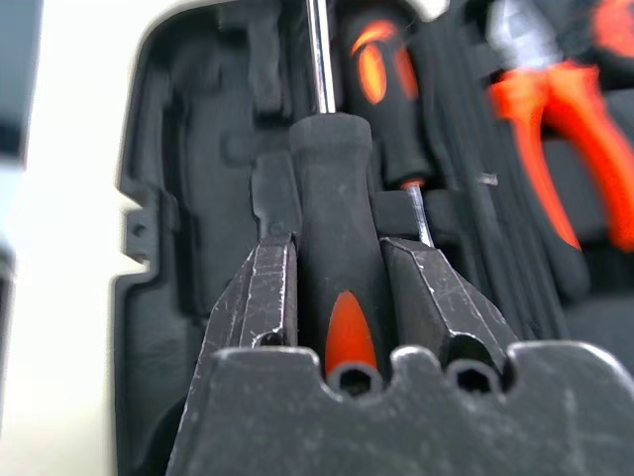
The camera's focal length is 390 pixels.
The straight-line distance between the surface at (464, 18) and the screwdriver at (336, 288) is 0.15 m.
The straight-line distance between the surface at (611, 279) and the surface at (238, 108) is 0.16 m.
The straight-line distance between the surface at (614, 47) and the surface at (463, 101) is 0.08 m.
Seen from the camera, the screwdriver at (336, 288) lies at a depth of 0.09 m.
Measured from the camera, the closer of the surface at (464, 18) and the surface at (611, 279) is the surface at (611, 279).
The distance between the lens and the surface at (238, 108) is 0.18 m.
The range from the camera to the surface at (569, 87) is 0.16 m.
